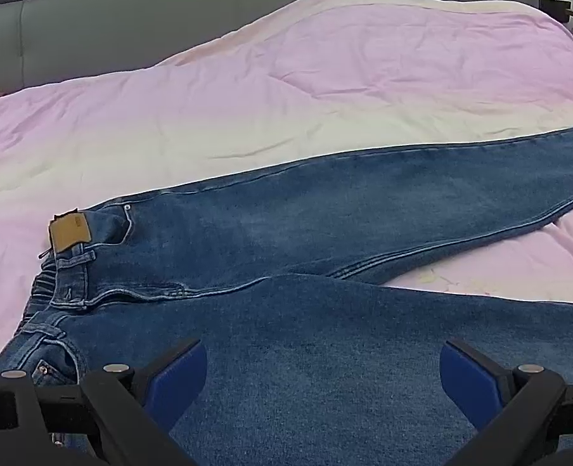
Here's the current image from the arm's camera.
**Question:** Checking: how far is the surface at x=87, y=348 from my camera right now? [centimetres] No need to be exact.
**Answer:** Maybe 39 centimetres.

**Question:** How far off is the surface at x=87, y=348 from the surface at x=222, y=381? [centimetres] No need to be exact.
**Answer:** Around 13 centimetres, point to point.

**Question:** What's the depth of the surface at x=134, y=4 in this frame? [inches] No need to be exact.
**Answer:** The camera is 44 inches from the surface at x=134, y=4.

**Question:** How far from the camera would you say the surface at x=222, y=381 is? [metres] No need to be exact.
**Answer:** Roughly 0.37 metres.

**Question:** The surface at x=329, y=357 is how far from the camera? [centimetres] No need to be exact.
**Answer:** 38 centimetres or so.

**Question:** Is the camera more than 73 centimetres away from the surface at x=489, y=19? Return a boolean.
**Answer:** true

